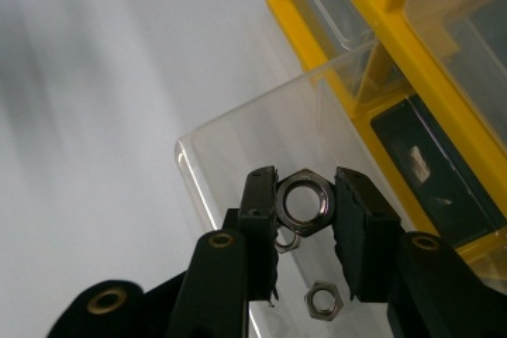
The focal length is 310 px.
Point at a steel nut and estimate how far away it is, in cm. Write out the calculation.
Pixel: (323, 286)
Edges: (318, 281), (329, 320)
Apparent size = sqrt((329 - 318)^2 + (320 - 281)^2) = 41 px
True size ≈ 2.2 cm
Distance = focal length * true size / apparent size = 310 * 2.2 / 41 = 16.6 cm
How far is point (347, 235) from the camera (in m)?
0.087
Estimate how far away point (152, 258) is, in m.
0.234
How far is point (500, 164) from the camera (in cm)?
11.0
